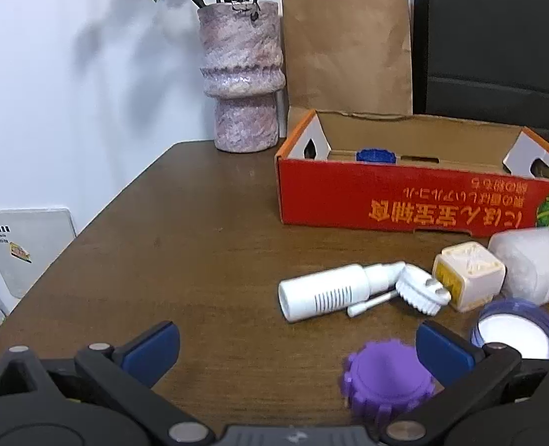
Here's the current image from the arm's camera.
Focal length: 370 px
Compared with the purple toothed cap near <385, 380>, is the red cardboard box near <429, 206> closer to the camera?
No.
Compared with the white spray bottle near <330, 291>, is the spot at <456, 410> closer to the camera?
Yes.
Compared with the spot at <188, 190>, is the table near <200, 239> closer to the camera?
Yes.
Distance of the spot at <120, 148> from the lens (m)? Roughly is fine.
The depth is 0.75 metres.
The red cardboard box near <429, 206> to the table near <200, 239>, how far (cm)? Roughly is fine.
The distance is about 22 centimetres.
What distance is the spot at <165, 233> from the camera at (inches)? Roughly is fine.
Maybe 15 inches.
